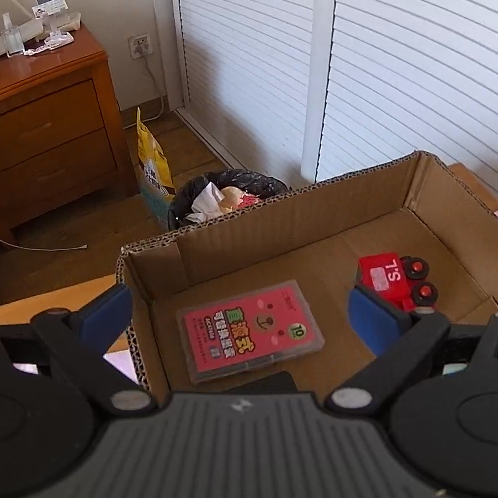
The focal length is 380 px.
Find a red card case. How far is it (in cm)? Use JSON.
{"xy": [251, 331], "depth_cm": 23.2}
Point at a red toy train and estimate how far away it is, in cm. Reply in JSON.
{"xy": [394, 278], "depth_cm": 23.4}
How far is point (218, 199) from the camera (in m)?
0.783
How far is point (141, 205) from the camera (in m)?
1.105
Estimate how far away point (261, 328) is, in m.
0.234
